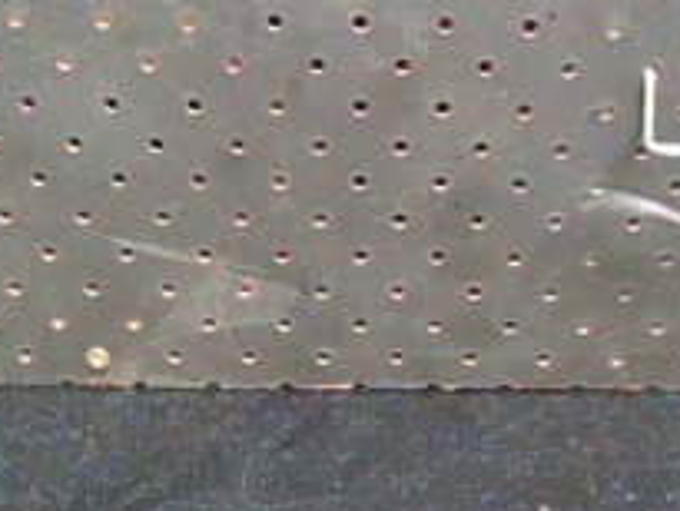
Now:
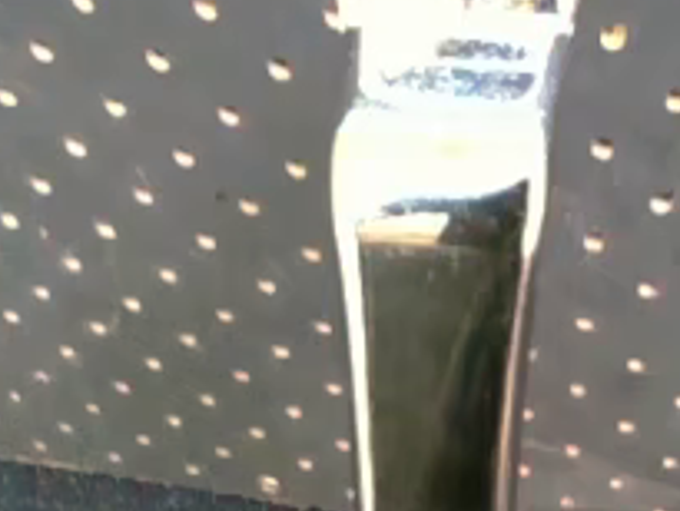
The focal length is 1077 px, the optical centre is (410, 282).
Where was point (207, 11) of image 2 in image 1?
out of view
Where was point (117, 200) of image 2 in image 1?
out of view
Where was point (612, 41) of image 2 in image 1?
out of view
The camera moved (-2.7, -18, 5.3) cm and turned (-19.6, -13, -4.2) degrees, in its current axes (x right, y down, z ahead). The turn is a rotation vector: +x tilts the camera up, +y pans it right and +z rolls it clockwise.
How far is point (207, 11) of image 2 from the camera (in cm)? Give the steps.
Same point in image 1: out of view, so can't triangulate
Depth ≈ 21.2 cm
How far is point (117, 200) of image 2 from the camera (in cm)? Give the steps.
Same point in image 1: out of view, so can't triangulate
Depth ≈ 25.6 cm
